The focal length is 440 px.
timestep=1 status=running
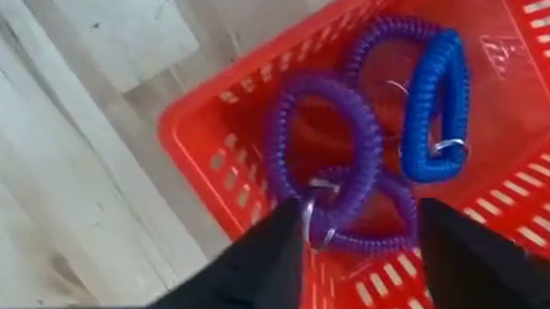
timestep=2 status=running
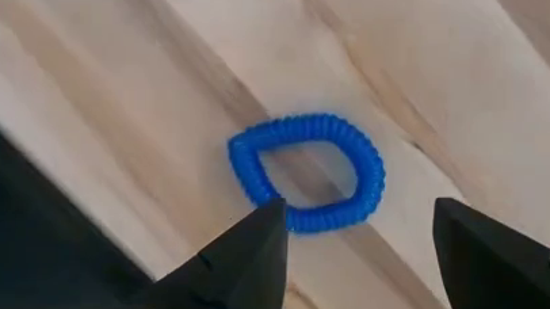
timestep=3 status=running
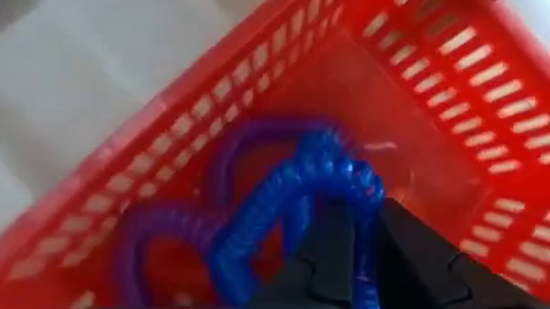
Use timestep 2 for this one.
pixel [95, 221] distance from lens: 21.0 centimeters
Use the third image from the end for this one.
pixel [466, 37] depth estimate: 17.4 centimeters
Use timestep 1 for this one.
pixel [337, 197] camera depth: 15.8 centimeters
